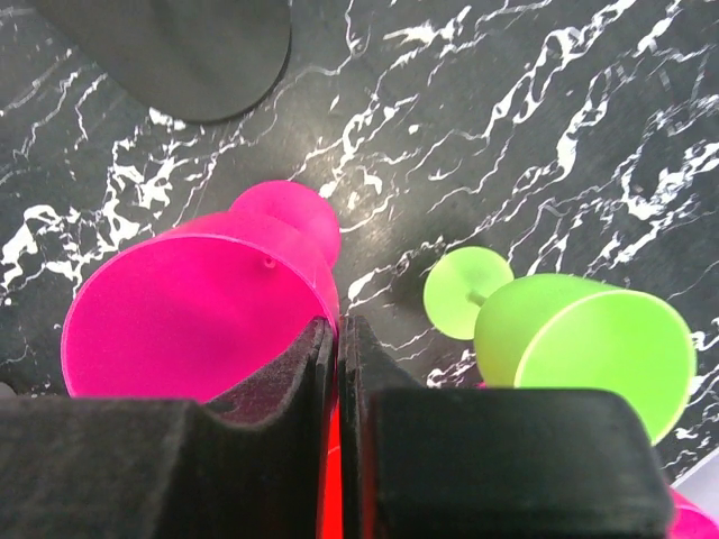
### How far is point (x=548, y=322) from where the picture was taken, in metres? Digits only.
0.180

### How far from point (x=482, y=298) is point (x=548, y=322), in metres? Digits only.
0.163

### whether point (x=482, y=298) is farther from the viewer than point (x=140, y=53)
yes

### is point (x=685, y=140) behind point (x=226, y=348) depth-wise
yes

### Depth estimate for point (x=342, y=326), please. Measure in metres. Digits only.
0.136

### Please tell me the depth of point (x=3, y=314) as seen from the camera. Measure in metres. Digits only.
0.310

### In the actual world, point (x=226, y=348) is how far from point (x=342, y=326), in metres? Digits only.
0.076

